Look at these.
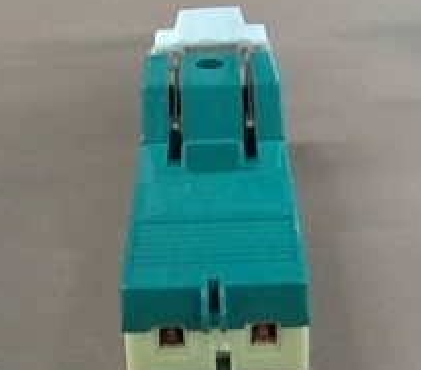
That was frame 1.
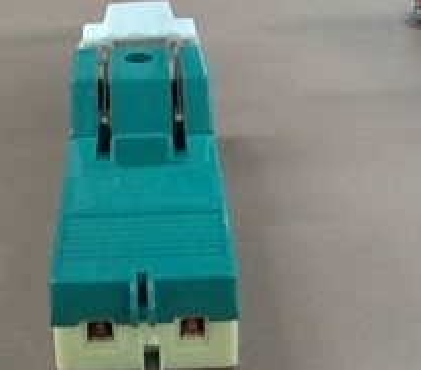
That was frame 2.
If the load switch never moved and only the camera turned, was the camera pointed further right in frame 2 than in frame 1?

yes

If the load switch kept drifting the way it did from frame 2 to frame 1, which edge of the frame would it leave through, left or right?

right

